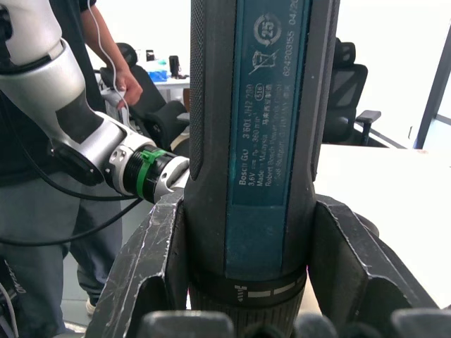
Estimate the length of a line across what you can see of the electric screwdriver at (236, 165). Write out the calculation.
Real size ≈ 3.1 cm
Endpoints: (190, 164), (315, 169)
Size in the image = √((315 - 190)² + (169 - 164)²) = 125 px
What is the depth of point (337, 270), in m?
0.066
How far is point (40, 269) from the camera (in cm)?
57.9
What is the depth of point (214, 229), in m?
0.072
